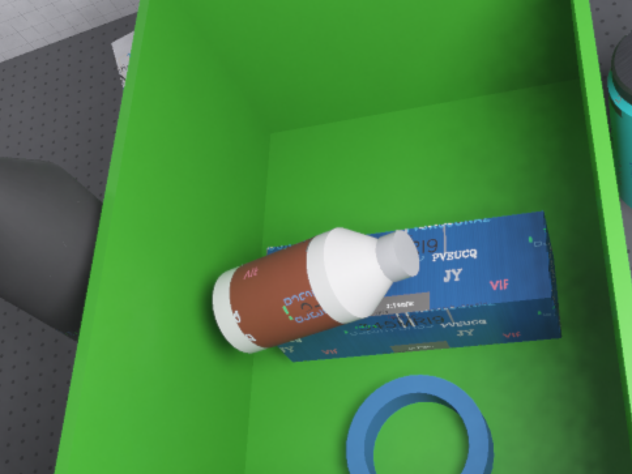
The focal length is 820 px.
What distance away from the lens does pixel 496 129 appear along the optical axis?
697 millimetres

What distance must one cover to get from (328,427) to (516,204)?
0.232 m

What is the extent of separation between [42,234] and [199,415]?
174 millimetres

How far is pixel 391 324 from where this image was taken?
58.8cm

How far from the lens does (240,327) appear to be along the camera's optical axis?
54.8cm

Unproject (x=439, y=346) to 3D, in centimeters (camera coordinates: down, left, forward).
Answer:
(8.3, -9.3, 61.7)

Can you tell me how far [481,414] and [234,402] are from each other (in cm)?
19.0

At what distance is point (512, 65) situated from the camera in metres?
0.681

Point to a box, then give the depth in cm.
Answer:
(456, 294), 56.3 cm

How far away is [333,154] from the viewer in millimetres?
745

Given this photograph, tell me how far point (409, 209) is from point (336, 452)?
21.0 cm

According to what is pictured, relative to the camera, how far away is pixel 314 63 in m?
0.689

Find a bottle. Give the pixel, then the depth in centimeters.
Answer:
(310,286), 51.3 centimeters

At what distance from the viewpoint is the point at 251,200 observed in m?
0.716

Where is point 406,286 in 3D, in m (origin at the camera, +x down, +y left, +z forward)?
(0.035, -0.064, 0.580)

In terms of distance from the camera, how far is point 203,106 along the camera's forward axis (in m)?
0.649
